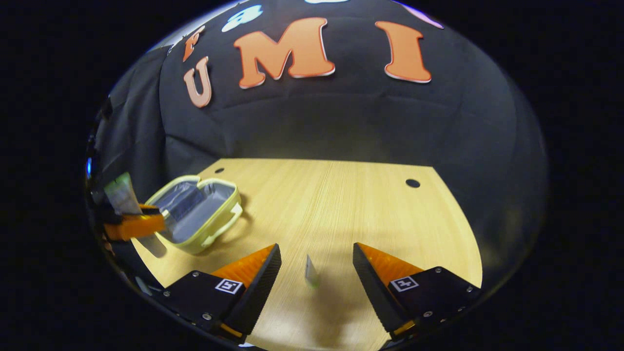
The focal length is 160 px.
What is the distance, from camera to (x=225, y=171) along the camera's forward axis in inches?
27.30

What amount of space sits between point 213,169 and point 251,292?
85.5cm

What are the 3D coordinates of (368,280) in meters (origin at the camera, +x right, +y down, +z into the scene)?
(0.041, 0.083, 0.088)

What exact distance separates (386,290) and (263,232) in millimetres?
353

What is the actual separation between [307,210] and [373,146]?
366 millimetres

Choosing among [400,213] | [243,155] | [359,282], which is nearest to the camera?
[359,282]

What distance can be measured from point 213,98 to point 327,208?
2.402 feet

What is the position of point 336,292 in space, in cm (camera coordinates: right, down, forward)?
(4.3, 23.0, 21.2)

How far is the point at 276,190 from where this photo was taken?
0.518m

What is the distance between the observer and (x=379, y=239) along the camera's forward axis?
0.306 meters

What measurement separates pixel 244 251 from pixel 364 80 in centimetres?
64.1

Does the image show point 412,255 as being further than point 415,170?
No

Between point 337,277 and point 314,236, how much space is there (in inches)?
4.92

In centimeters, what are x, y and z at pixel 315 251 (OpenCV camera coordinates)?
(0.6, 17.3, 30.5)

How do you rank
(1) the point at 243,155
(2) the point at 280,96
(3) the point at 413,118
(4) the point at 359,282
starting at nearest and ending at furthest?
(4) the point at 359,282
(3) the point at 413,118
(2) the point at 280,96
(1) the point at 243,155

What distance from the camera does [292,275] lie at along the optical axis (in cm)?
25.7

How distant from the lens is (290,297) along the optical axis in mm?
210

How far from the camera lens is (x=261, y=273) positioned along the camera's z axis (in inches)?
3.58

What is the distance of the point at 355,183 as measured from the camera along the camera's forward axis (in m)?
0.505

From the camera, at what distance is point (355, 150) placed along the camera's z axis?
0.591 m

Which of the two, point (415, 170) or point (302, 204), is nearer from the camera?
point (302, 204)

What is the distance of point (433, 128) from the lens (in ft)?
1.364

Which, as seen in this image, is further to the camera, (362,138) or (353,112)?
(362,138)
